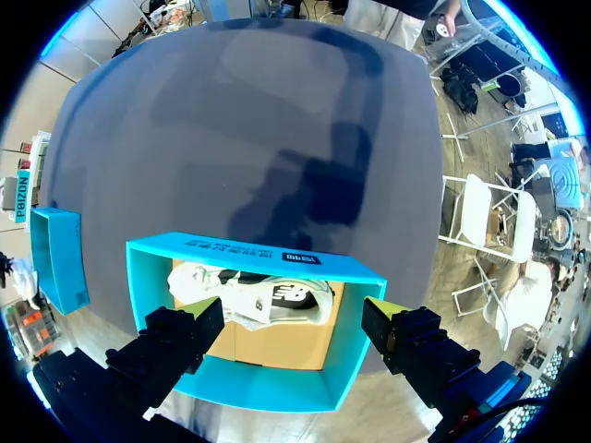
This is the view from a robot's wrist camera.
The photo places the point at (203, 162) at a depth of 34.2 cm.
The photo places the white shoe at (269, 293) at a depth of 25.8 cm.
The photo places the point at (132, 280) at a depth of 21.2 cm.
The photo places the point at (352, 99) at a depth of 34.9 cm.
